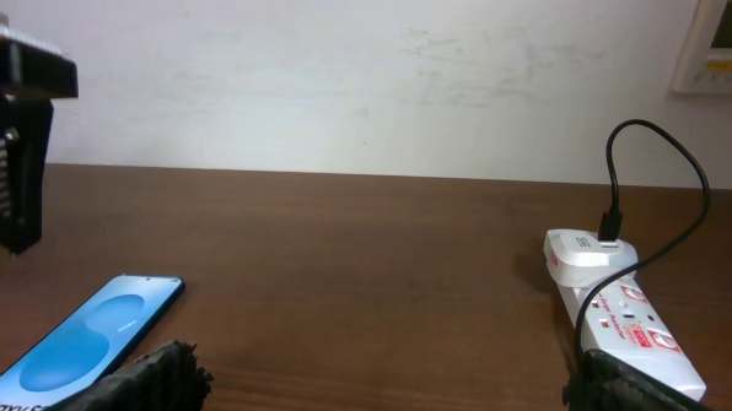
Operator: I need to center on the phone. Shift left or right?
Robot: left
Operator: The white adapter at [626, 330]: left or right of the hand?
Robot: right
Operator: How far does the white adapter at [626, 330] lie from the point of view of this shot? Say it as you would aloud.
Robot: twelve inches
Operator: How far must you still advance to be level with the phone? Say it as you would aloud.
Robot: six inches
